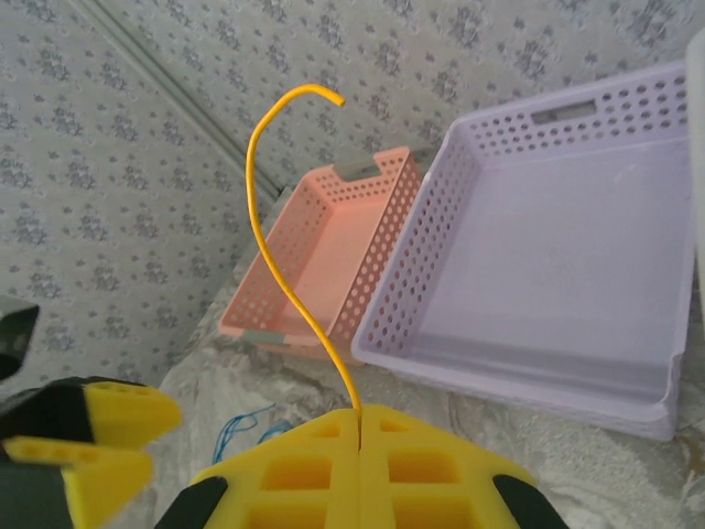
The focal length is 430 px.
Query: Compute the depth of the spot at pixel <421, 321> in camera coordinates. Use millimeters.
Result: 479 mm
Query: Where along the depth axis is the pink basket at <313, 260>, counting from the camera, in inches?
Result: 26.8 in
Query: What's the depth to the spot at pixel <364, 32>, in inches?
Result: 22.0 in
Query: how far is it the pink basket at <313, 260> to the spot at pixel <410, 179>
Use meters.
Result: 0.209 m
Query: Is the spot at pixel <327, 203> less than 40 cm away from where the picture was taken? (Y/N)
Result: N
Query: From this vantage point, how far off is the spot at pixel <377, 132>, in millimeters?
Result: 702 mm
